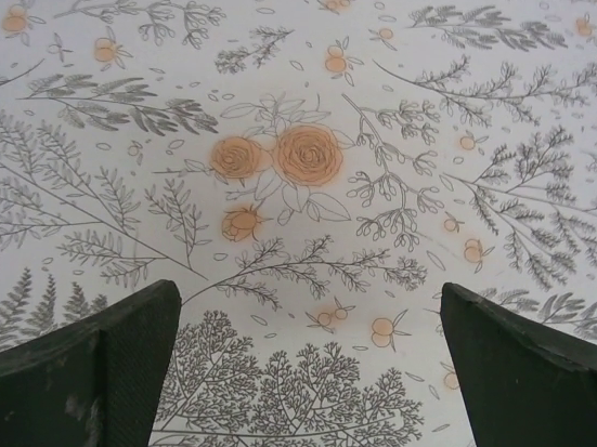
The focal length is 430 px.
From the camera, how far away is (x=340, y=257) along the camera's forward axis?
0.228 metres

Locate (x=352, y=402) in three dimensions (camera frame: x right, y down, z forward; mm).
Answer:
(27, 88, 205)

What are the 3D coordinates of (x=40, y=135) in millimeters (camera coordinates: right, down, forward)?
(-144, -49, 239)

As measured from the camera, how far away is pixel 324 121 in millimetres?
254

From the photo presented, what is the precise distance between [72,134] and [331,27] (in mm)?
171

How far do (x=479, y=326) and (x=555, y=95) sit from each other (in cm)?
22.8

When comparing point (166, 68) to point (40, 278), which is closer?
point (40, 278)

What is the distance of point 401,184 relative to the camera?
0.802 ft

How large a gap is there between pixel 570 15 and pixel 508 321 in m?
0.292

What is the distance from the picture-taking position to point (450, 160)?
9.90 inches

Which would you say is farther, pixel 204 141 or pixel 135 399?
pixel 204 141

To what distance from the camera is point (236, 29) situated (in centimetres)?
27.1

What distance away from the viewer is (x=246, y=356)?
0.686ft

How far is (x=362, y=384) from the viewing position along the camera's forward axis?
0.683ft

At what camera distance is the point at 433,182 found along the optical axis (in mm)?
246

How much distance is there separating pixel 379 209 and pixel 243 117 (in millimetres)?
96

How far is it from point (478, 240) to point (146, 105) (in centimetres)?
20.6

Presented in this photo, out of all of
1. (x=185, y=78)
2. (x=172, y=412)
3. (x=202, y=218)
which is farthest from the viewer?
(x=185, y=78)

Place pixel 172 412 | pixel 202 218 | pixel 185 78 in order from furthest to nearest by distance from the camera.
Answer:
pixel 185 78 > pixel 202 218 > pixel 172 412

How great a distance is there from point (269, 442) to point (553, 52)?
0.299 m

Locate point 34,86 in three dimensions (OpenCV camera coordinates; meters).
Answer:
(-0.154, -0.080, 0.249)

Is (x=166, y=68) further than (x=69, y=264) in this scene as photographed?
Yes

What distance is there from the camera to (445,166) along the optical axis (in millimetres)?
250
